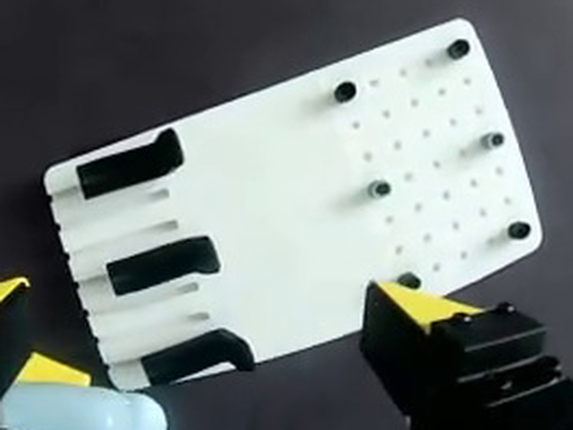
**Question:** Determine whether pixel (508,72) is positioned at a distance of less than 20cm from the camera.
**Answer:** no

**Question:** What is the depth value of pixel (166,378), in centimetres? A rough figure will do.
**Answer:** It's roughly 26cm from the lens.

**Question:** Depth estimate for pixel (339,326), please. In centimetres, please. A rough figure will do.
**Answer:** It's 28cm away.

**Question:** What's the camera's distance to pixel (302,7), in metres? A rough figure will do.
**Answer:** It's about 0.27m away.

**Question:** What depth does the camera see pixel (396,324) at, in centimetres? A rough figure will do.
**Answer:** That's 9cm.

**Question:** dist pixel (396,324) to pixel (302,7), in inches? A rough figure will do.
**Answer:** Estimated: 9in.

